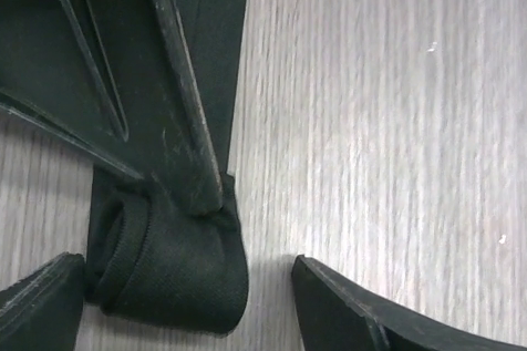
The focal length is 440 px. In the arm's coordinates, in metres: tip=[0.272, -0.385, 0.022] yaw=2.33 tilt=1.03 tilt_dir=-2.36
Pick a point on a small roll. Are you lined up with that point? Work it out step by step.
Small roll: pixel (165, 268)
Spot straight below the gripper: (189, 266)
Offset right in the picture ≈ -0.006 m
Offset up in the picture ≈ -0.002 m
Picture right, in the arm's axes = (cos(yaw), sin(yaw)) = (cos(2.33), sin(2.33)) = (-0.688, 0.725)
Picture up, in the arm's axes = (-sin(yaw), cos(yaw)) = (-0.725, -0.688)
Move = offset right × picture right + offset up × picture up = -0.006 × (-0.688, 0.725) + (-0.002) × (-0.725, -0.688) = (0.006, -0.003) m
Goal = tip + move = (0.272, -0.385) + (0.006, -0.003) = (0.278, -0.388) m
Length of the move = √(0.006² + (-0.003)²) = 0.007 m
Lined up (within 0.02 m)? 0.007 < 0.02, so yes
